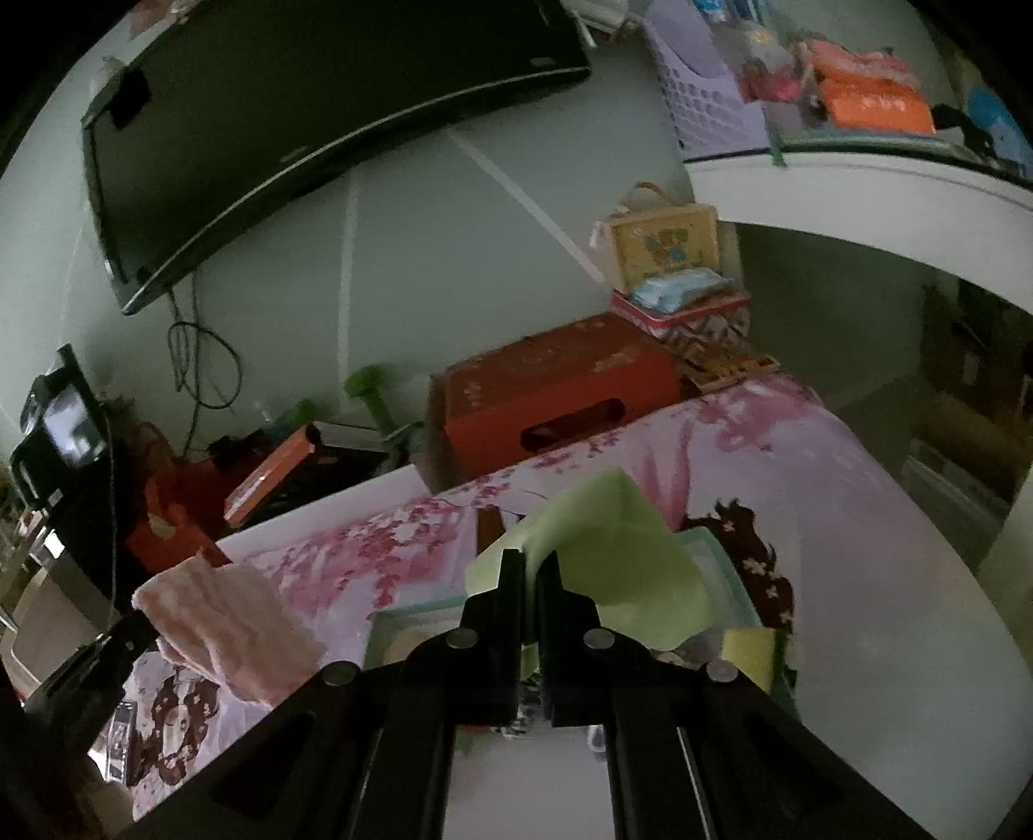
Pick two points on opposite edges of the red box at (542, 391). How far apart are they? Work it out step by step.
Actual size ≈ 32.6 cm
Edge pixels: (445, 427), (664, 348)
Apparent size = √((664 − 445)² + (427 − 348)²) = 233 px
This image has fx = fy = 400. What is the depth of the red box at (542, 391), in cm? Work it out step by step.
Depth = focal length × actual size ÷ apparent size = 400 × 32.6 ÷ 233 = 56.0 cm
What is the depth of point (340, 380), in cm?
72.5
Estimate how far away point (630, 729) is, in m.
0.05
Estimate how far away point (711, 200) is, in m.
0.53
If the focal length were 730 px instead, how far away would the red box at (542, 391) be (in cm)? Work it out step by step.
Depth = focal length × actual size ÷ apparent size = 730 × 32.6 ÷ 233 = 102.1 cm
